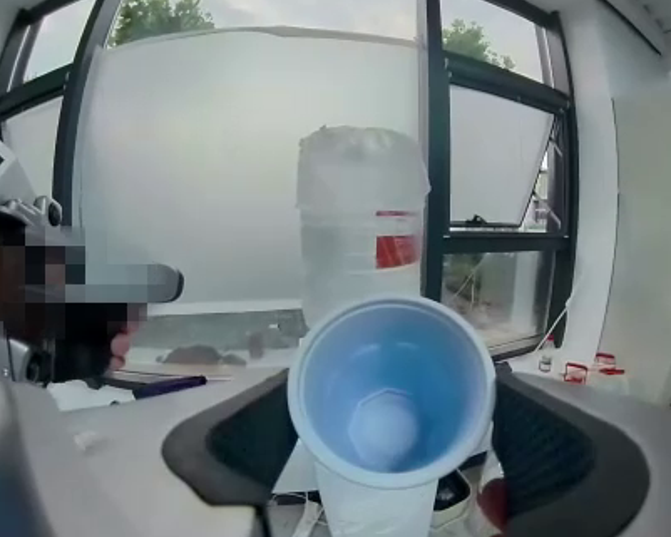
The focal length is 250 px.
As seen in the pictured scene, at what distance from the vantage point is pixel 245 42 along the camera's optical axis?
84.9cm

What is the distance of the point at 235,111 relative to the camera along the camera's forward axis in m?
0.915

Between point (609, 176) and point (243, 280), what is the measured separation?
1794mm

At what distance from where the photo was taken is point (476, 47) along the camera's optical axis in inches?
35.96

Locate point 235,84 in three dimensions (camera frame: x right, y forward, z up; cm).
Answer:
(-44.6, 89.0, 73.2)

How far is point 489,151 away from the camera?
3.539 ft

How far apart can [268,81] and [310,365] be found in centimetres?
116.4

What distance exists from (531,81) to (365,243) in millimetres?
1383

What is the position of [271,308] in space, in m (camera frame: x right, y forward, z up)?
(-0.268, 1.085, -0.169)

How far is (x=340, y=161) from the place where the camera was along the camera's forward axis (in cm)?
39.8

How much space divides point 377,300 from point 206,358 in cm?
138.0

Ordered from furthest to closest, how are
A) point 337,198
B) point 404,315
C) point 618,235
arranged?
point 618,235 → point 337,198 → point 404,315

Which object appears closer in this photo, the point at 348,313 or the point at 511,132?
the point at 348,313

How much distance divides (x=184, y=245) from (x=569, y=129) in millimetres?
2021

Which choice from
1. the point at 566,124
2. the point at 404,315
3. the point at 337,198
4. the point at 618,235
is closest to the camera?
the point at 404,315

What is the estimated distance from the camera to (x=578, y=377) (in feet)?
2.361

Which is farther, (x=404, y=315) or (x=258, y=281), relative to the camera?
(x=258, y=281)

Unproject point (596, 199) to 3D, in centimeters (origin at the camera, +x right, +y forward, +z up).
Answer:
(131.2, 83.4, 33.5)

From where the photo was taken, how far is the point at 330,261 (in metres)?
0.430

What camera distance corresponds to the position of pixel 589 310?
91.8 cm

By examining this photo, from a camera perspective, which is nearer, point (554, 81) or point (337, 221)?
point (337, 221)

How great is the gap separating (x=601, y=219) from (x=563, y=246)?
0.901 ft

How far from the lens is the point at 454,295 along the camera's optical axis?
134.9 cm
